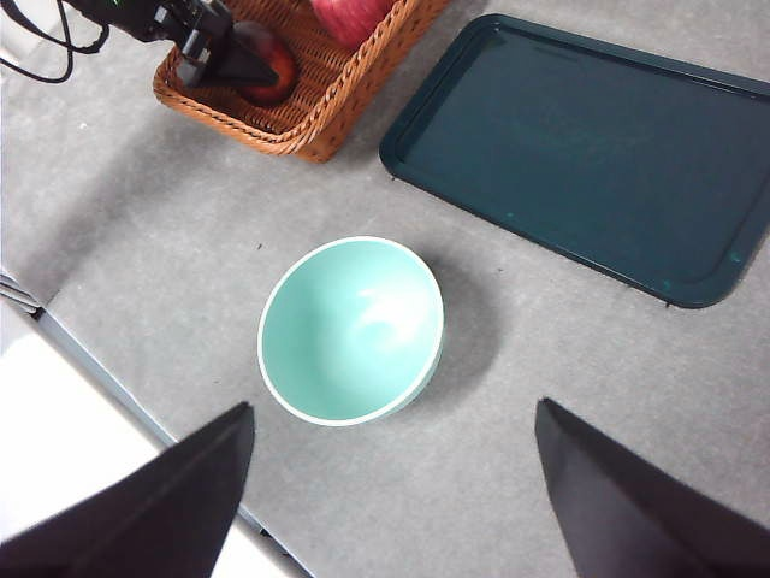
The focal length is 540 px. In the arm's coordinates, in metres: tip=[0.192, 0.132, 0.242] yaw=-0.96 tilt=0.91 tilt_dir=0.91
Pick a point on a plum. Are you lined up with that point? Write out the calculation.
Plum: pixel (268, 58)
Spot straight below the gripper: (528, 512)
Offset right in the picture ≈ -0.166 m
Offset up in the picture ≈ 0.347 m
Picture right, in the arm's axes = (cos(yaw), sin(yaw)) = (cos(-0.96), sin(-0.96)) = (0.574, -0.819)
Picture up, in the arm's axes = (-sin(yaw), cos(yaw)) = (0.819, 0.574)
Move = offset right × picture right + offset up × picture up = -0.166 × (0.574, -0.819) + 0.347 × (0.819, 0.574) = (0.189, 0.335) m
Target = tip + move = (0.192, 0.132) + (0.189, 0.335) = (0.381, 0.467) m
Length of the move = √(0.189² + 0.335²) = 0.385 m
Lined up (within 0.02 m)? 0.385 ≥ 0.02, so no
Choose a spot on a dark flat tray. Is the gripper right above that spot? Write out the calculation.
Dark flat tray: pixel (579, 145)
Spot straight below the gripper: (528, 512)
Offset right in the picture ≈ 0.063 m
Offset up in the picture ≈ 0.236 m
Picture right, in the arm's axes = (cos(yaw), sin(yaw)) = (cos(-0.96), sin(-0.96)) = (0.574, -0.819)
Picture up, in the arm's axes = (-sin(yaw), cos(yaw)) = (0.819, 0.574)
Move = offset right × picture right + offset up × picture up = 0.063 × (0.574, -0.819) + 0.236 × (0.819, 0.574) = (0.229, 0.084) m
Target = tip + move = (0.192, 0.132) + (0.229, 0.084) = (0.421, 0.216) m
Length of the move = √(0.229² + 0.084²) = 0.244 m
Lined up (within 0.02 m)? 0.244 ≥ 0.02, so no
